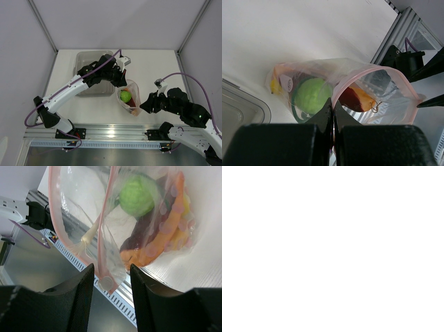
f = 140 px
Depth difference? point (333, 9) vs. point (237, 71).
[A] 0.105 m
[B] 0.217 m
A
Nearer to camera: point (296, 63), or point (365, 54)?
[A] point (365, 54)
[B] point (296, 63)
B
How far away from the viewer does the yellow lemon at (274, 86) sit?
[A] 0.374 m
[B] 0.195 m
A
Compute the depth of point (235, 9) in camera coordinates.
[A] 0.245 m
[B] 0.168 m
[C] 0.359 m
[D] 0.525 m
C
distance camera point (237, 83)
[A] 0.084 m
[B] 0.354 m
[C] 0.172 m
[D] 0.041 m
B
